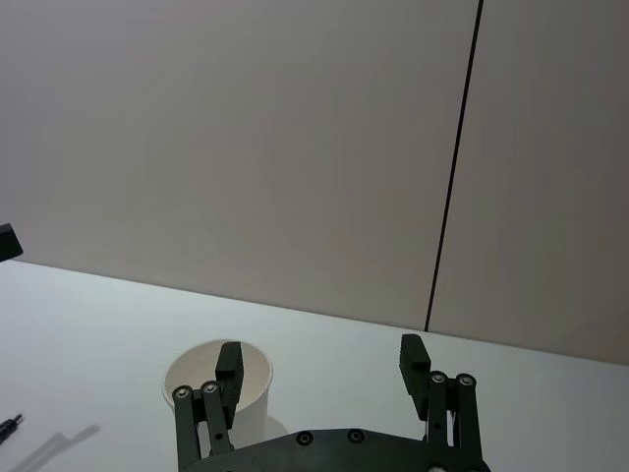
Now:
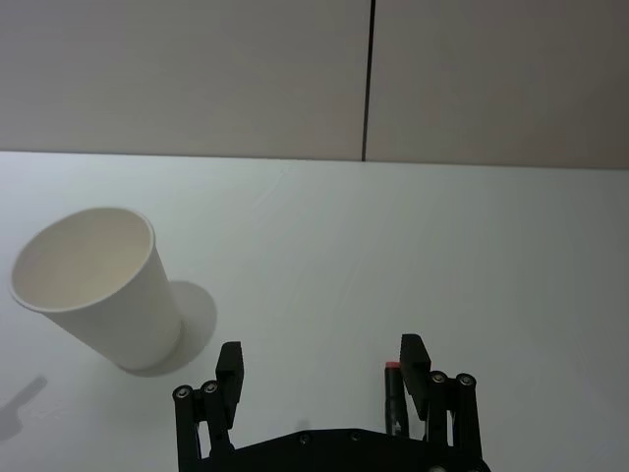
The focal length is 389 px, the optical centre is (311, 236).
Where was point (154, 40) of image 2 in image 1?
[275, 215]
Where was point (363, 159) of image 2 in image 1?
[425, 329]
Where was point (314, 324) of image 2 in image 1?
out of view
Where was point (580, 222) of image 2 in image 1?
out of view
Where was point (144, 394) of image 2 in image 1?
out of view
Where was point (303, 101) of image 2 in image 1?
[380, 272]
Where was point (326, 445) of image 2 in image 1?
on the gripper
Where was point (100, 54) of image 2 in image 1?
[232, 219]
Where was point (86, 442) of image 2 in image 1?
out of view
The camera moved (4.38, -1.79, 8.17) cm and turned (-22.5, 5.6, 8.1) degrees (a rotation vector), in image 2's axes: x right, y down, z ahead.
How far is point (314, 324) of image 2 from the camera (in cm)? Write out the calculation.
Match in image 1: out of view, so can't triangulate
Depth by eye ~ 34.7 cm
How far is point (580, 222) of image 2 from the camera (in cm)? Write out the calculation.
Match in image 1: out of view, so can't triangulate
Depth by eye ~ 41.1 cm
